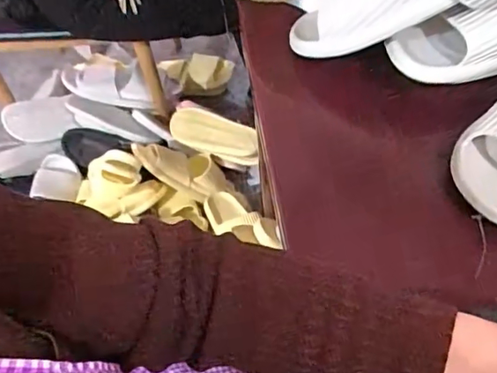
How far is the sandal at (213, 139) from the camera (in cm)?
133.1
